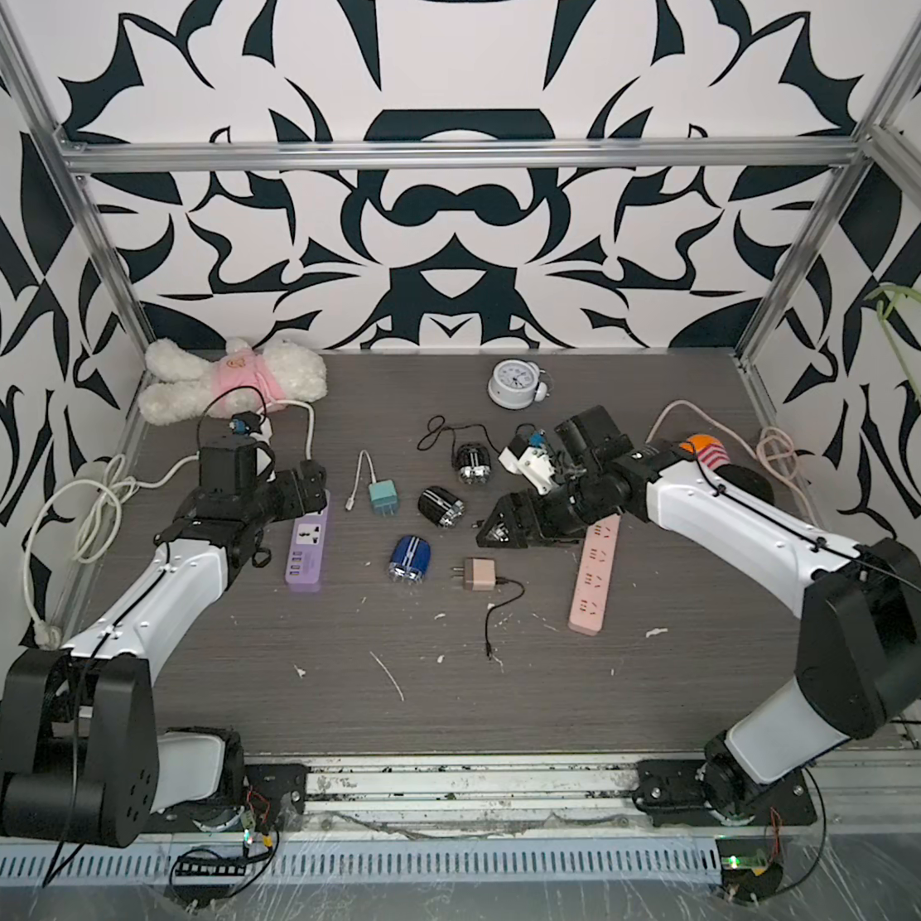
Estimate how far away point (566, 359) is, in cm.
124.9
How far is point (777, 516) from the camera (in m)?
0.535
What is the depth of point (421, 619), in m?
0.900
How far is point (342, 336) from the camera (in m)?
1.239
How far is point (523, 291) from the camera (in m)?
1.166
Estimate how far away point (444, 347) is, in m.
1.259
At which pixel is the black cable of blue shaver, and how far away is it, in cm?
(501, 579), 92.1 cm
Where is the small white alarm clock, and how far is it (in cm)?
(513, 384), 112.4 cm
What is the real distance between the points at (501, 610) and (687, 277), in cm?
69.1
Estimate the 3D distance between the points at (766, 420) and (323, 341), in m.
0.867
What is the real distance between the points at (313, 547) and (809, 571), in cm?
65.0
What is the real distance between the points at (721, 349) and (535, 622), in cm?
72.1
